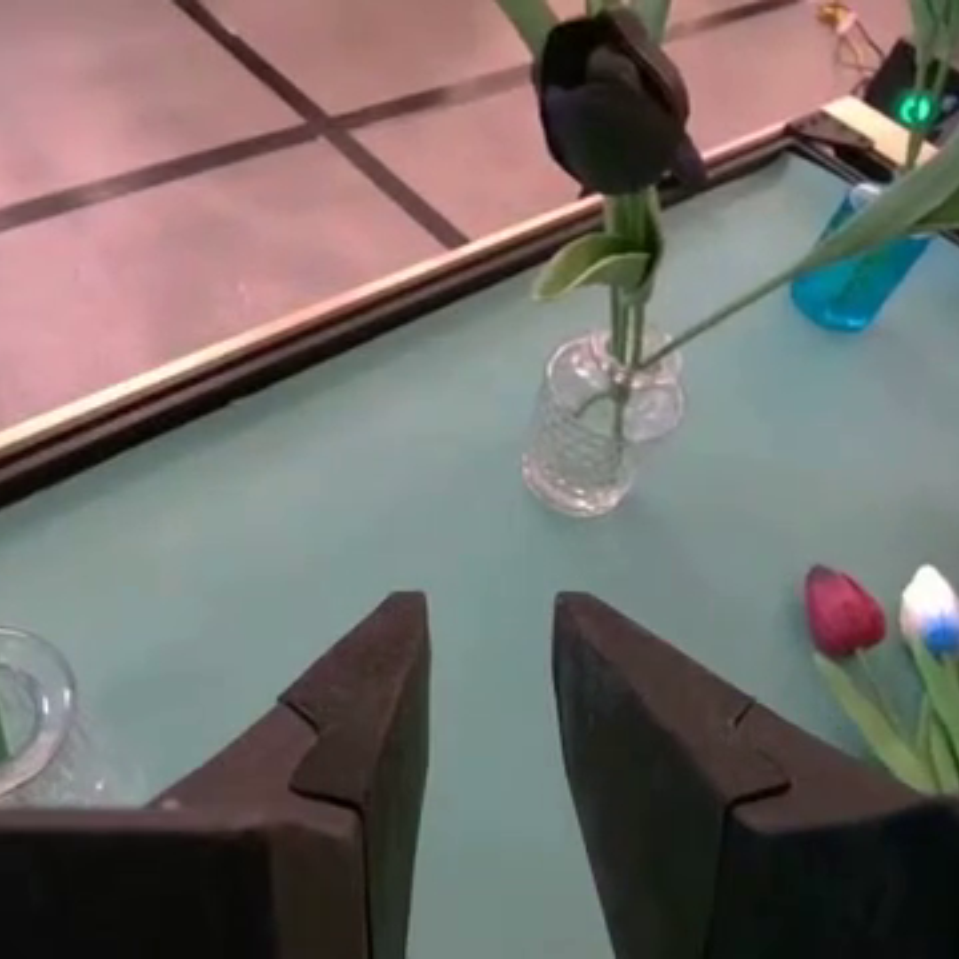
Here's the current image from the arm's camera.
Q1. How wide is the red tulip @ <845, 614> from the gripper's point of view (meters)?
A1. 0.035 m.

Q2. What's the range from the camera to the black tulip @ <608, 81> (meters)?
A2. 0.186 m.

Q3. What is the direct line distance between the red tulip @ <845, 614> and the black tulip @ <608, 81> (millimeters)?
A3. 334 mm.

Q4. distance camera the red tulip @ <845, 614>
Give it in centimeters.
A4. 42.9 cm.

